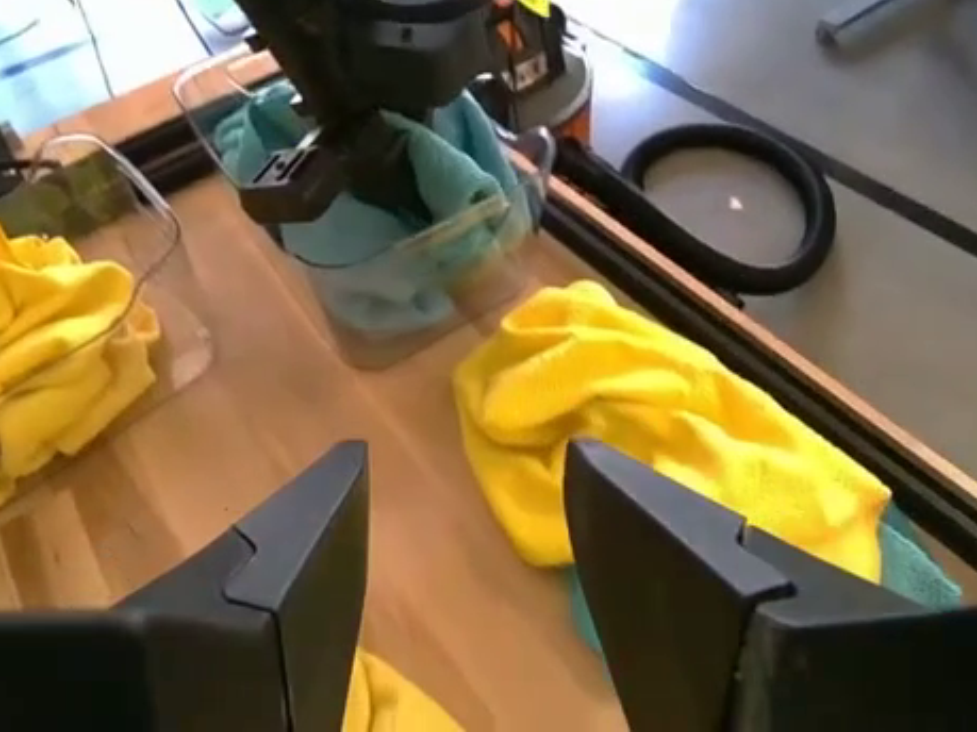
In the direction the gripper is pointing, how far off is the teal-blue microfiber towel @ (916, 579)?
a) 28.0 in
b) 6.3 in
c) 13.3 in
b
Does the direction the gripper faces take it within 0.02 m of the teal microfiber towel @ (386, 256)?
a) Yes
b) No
b
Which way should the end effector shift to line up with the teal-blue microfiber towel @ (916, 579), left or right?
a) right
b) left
a
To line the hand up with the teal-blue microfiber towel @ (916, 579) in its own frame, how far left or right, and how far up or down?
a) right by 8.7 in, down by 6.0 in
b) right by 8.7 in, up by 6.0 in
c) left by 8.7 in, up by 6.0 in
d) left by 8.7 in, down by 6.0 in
a
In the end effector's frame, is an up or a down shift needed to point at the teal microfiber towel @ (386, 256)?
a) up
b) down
b
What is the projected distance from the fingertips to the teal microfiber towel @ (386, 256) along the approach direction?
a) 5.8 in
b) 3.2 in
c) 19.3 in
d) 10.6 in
d
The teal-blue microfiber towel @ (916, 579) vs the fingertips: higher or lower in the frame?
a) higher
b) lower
b
